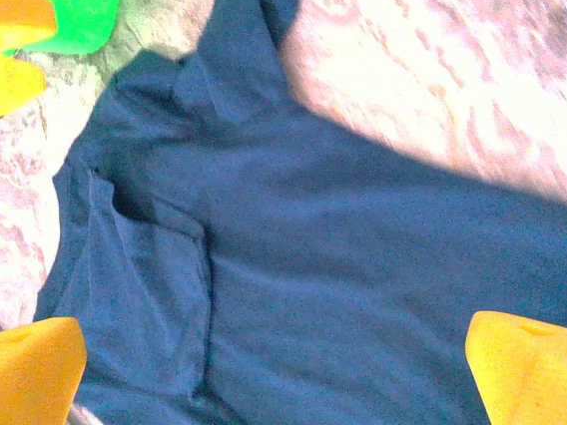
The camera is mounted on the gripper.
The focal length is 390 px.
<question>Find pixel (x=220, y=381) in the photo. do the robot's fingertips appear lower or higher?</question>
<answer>Higher.</answer>
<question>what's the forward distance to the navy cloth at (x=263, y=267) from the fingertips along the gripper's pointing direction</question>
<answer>Approx. 5.8 in.</answer>
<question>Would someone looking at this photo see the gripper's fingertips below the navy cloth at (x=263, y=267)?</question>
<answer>Yes.</answer>
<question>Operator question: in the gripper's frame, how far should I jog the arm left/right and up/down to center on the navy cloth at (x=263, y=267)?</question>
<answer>0.3 in left; 3.6 in down.</answer>
